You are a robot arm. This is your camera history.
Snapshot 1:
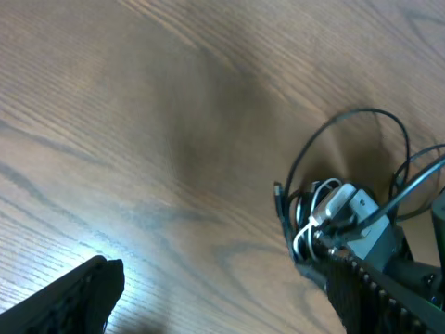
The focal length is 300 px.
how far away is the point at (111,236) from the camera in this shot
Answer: 13.0 in
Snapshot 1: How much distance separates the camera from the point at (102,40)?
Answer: 14.1 in
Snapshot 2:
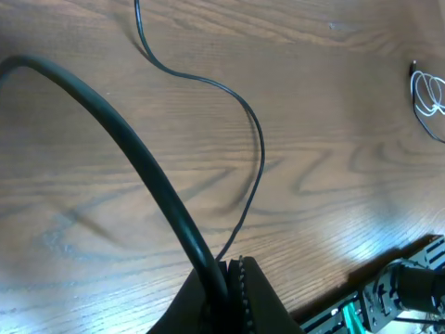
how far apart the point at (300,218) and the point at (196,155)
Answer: 7.0 in
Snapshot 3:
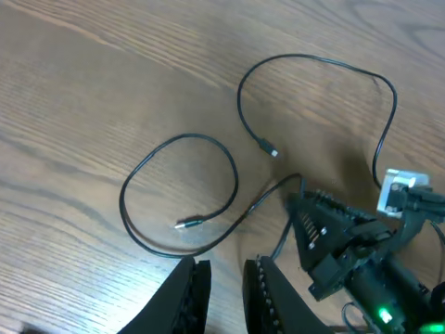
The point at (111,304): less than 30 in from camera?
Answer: yes
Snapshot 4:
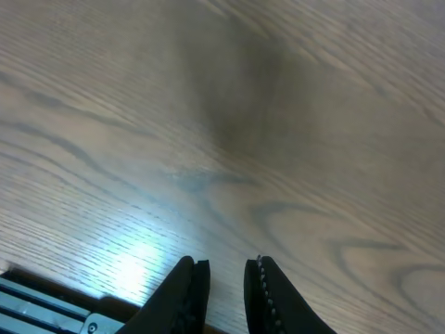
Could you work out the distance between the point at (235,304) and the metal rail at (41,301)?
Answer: 8.5 in
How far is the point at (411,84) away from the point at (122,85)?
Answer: 15.4 in
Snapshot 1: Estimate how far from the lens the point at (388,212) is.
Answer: 10.8 in
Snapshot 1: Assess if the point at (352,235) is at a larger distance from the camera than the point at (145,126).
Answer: no
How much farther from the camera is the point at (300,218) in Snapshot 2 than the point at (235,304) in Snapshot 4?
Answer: 2.2 in
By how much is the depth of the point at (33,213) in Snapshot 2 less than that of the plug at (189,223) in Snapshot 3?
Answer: 5.5 in
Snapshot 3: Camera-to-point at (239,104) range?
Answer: 17.8 in
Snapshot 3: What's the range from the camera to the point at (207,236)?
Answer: 15.7 in
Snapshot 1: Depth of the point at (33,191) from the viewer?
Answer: 12.5 in
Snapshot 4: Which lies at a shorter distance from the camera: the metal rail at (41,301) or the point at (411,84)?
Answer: the metal rail at (41,301)
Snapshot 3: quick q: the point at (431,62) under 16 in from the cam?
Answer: no
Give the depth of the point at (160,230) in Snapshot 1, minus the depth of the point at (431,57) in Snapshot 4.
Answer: -3.2 in
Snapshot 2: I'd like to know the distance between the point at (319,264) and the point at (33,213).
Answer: 14.1 in
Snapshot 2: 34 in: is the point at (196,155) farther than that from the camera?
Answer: no
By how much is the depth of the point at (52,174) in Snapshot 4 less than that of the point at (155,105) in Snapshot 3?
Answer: 3.4 in
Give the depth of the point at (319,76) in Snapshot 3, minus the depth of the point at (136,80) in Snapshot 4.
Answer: 4.3 in
